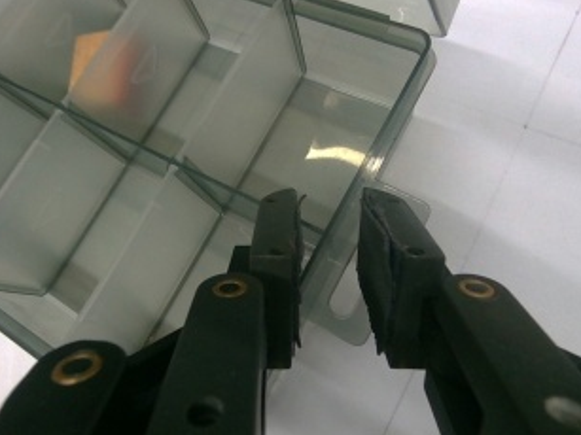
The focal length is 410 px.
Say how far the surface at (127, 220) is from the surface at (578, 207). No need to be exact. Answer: 16 cm
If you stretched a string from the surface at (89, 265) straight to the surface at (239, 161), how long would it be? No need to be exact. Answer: 7 cm
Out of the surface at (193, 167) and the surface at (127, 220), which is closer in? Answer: the surface at (193, 167)
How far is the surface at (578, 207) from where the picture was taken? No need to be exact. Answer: 13 cm
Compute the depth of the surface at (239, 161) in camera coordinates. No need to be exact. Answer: 15 cm
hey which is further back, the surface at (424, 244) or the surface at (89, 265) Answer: the surface at (89, 265)
